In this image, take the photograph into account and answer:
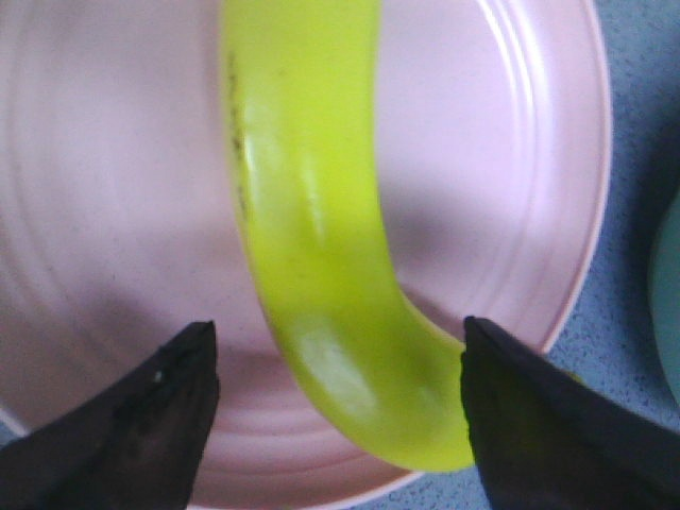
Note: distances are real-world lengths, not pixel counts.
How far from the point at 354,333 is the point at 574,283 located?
0.107 m

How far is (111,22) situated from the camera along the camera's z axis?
0.126 meters

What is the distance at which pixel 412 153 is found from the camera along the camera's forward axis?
0.169m

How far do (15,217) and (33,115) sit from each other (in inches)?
0.89

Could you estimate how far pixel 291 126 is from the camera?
0.108m

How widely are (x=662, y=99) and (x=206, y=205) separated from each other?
201 mm

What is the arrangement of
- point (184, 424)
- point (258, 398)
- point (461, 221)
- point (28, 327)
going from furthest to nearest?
point (461, 221) > point (258, 398) > point (28, 327) > point (184, 424)

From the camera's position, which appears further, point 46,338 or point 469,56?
point 469,56

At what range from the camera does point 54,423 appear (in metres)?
0.072

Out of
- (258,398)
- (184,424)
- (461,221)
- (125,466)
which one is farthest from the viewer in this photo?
(461,221)

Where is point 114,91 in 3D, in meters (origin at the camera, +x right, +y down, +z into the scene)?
(-0.055, -0.034, 0.128)

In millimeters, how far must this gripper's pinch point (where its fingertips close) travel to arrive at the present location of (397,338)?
19

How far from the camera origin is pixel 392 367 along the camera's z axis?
0.126 m

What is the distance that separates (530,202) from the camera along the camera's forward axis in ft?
0.626

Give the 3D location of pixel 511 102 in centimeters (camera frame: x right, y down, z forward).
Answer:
(5.9, -4.5, 18.2)

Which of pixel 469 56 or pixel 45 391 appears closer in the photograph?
pixel 45 391

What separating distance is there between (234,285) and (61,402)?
1.95 inches

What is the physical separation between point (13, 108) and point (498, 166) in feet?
0.473

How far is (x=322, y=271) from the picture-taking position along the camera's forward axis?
0.379ft

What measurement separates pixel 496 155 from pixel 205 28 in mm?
104

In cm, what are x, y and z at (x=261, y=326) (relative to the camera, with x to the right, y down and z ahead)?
(-2.3, 2.7, 15.3)

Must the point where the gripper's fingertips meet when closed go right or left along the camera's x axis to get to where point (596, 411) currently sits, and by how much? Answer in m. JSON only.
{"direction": "right", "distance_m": 0.037}

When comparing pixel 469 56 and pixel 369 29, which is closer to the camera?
pixel 369 29

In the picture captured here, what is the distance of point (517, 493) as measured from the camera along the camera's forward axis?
9.0cm

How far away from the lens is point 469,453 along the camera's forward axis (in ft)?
0.465

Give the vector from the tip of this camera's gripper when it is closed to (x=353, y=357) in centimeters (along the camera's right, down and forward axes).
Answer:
(0.3, -0.4, 0.6)

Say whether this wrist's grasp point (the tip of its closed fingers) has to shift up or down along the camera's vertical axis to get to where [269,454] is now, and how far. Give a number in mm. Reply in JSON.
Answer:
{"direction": "down", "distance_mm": 32}
